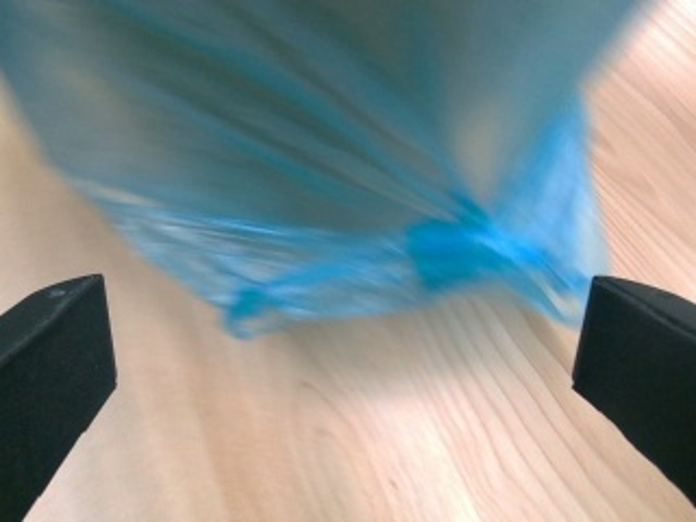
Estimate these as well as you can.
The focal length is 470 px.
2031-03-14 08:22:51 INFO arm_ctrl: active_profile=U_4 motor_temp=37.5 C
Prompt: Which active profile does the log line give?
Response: The log line gives the active profile as U_4.

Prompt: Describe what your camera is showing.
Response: A blurry, see-through blue plastic bag with knotted or bunched parts is in front of two black gripper fingers, over a light wood-grain surface.

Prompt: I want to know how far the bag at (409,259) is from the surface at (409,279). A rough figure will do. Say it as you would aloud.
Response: One centimetre.

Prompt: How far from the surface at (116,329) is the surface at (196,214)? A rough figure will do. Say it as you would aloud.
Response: Seven centimetres.

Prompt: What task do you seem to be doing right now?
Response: I seem to be handling a plastic bag, perhaps picking it up or putting it down, though a single blurry frame doesn't make it certain.

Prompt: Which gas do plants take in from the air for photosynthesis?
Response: Carbon dioxide

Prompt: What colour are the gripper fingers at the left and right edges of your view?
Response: Black

